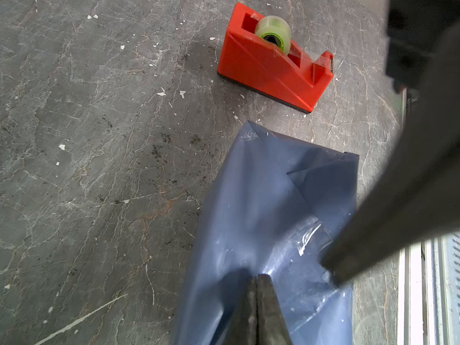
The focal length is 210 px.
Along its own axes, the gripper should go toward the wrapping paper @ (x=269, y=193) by 0.6cm right and 3.3cm up.
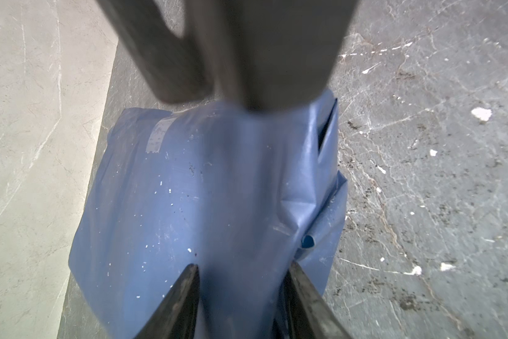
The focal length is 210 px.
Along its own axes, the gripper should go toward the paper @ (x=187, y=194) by 2.9cm left and 2.5cm up.
